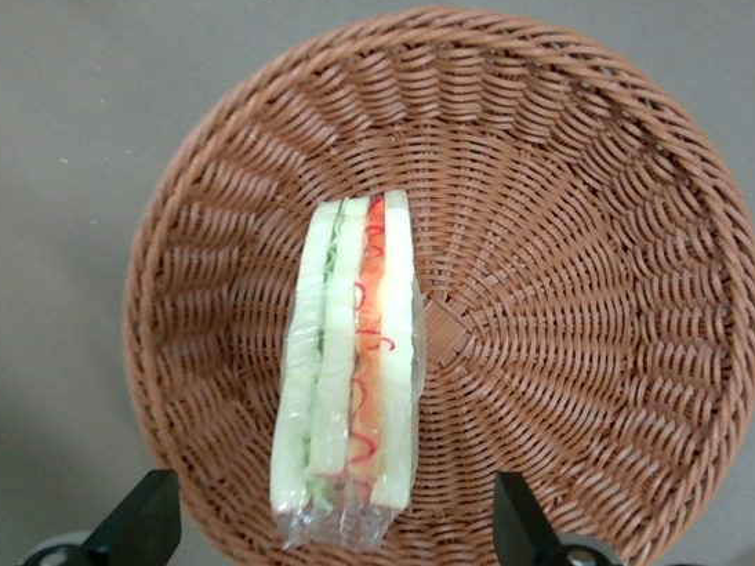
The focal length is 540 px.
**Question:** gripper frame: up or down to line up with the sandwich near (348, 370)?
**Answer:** Up

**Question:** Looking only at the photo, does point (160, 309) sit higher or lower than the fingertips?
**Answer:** Higher

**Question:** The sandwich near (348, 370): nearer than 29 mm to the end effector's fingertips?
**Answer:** No

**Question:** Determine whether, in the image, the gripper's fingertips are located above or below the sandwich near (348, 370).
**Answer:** Below

